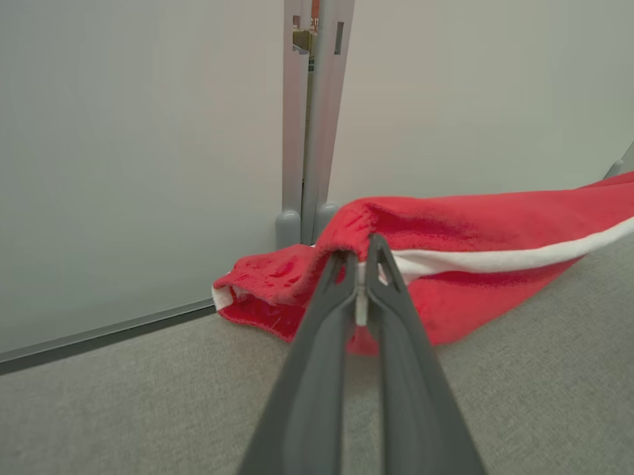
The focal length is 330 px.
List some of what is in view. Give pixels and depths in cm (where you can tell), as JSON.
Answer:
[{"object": "grey cloth table", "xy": [588, 369], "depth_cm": 21.2}, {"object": "grey post", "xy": [312, 118], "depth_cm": 41.1}, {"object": "garment", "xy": [490, 224]}]

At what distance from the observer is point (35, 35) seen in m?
0.28

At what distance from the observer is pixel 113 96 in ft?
1.07

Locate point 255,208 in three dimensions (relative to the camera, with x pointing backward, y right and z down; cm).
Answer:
(-46.9, -8.5, -4.2)

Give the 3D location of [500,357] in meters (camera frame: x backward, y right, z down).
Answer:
(-0.220, 0.132, 0.087)

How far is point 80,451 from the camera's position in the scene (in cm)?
17.0

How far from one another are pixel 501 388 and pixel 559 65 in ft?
1.81

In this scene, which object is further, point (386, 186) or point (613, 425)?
point (386, 186)

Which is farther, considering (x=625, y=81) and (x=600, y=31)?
(x=625, y=81)

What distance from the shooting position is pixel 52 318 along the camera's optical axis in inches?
18.58

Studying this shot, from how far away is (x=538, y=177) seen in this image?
2.157 ft

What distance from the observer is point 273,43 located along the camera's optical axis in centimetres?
33.7

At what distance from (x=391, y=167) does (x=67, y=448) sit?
47.0 centimetres

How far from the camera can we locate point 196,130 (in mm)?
373

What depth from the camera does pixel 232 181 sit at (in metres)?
0.43

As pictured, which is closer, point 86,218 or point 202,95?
point 202,95

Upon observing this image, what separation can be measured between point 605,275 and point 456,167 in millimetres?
303

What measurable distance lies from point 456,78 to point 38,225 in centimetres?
56.1
